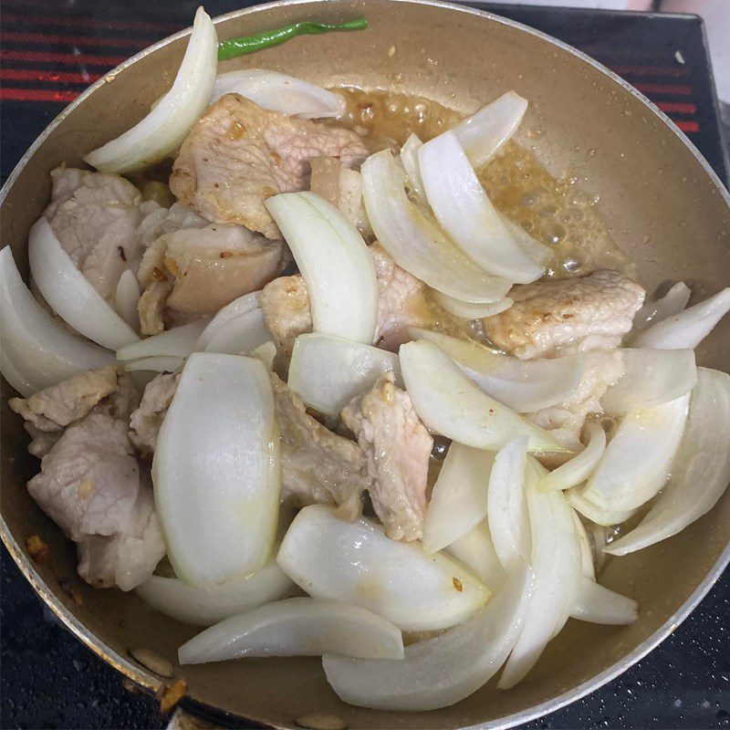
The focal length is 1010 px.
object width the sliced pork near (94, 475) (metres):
0.034
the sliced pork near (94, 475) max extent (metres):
0.067
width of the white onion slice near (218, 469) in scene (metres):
0.038
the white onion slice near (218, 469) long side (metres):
0.069
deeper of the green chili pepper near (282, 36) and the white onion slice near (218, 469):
green chili pepper
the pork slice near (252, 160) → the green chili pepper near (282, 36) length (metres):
0.057
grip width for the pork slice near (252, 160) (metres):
0.051
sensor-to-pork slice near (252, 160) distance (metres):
0.353
